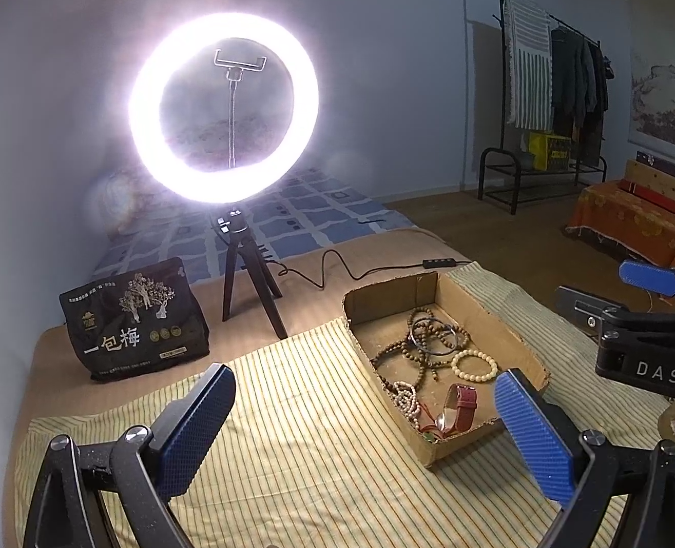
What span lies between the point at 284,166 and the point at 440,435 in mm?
395

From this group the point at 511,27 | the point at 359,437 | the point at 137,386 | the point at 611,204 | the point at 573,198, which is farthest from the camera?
the point at 573,198

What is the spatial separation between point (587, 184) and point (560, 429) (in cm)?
329.6

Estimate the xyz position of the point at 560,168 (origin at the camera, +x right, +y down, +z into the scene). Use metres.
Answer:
(1.576, -0.770, 1.761)

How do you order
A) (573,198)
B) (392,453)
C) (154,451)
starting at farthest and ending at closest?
(573,198), (392,453), (154,451)

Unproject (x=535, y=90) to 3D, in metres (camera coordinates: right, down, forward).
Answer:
(1.224, -1.182, 1.465)

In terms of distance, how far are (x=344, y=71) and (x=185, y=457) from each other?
1.844 metres

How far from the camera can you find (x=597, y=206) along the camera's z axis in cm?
116.4

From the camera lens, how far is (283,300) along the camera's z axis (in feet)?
1.848

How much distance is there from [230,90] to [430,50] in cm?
183.5

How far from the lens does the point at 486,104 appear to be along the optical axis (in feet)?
6.028

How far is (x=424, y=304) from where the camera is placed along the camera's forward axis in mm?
489

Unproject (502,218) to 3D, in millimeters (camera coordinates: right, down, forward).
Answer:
(950, -328, 1639)

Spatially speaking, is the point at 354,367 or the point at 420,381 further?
the point at 354,367

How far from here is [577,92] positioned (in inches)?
54.83

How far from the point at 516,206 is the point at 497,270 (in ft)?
2.981

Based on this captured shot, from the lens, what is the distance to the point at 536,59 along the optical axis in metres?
1.365

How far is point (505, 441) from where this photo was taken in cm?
27.5

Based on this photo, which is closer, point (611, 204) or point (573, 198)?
point (611, 204)

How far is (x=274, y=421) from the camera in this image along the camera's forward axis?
33.8 cm

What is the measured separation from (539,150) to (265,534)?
7.595ft

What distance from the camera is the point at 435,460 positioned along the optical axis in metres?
0.256

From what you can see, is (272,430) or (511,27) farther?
(511,27)
